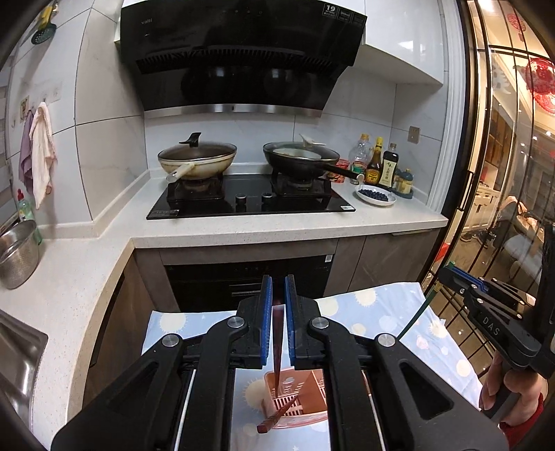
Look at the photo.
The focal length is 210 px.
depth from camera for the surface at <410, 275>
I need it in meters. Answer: 0.980 meters
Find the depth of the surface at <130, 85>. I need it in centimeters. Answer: 59.8 centimeters
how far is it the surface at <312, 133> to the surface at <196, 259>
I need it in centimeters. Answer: 87.7 centimeters
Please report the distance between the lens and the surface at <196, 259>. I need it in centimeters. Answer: 62.8 centimeters
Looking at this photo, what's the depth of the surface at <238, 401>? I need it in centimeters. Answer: 25.6 centimeters
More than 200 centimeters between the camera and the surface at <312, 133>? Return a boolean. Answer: False
